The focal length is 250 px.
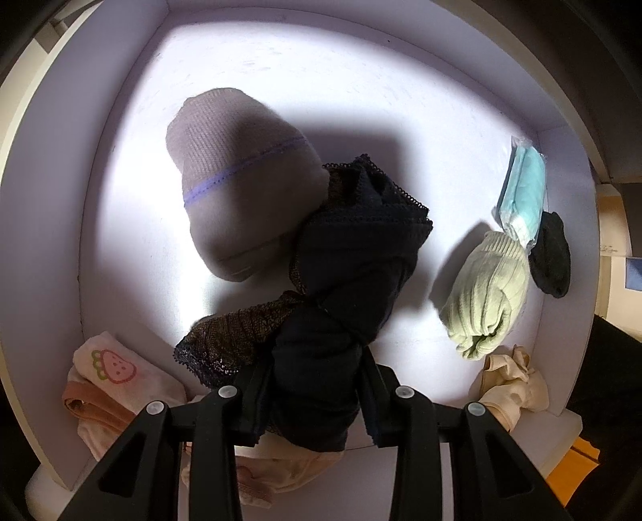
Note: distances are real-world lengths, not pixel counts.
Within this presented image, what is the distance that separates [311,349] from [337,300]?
2.1 centimetres

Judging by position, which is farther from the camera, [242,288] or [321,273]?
[242,288]

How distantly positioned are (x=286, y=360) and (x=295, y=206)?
0.057 m

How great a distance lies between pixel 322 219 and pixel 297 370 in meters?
0.057

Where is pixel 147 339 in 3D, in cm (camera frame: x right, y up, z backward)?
(-10.6, -3.9, -12.6)

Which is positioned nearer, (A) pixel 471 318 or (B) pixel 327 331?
(B) pixel 327 331

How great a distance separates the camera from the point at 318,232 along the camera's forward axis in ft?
0.301

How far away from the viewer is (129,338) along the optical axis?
0.123 metres

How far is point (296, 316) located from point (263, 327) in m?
0.018

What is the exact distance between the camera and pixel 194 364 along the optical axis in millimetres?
105

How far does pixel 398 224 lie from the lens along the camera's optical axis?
9.0 centimetres

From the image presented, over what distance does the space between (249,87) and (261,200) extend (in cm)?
10.1

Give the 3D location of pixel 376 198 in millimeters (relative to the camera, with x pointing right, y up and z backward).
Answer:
(25, 33, -97)

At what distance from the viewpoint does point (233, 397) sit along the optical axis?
70 mm

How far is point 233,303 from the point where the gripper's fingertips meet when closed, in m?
0.052

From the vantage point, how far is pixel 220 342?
10.4 cm

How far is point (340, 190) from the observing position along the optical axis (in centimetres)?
10.2

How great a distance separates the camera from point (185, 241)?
0.125 m

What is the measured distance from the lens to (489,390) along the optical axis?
0.185 meters

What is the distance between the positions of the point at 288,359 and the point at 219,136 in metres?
0.087

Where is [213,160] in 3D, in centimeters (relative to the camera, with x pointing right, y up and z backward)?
(-3.7, 4.2, -7.6)

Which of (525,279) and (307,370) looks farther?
(525,279)

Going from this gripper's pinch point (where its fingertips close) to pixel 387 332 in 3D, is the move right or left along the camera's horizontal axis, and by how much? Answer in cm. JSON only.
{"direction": "right", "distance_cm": 4.9}

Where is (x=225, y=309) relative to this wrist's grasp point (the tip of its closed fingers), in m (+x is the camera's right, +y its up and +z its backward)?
(-0.052, 0.016, -0.005)

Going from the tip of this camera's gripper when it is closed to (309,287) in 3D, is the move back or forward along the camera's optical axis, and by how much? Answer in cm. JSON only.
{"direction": "back", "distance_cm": 3.4}
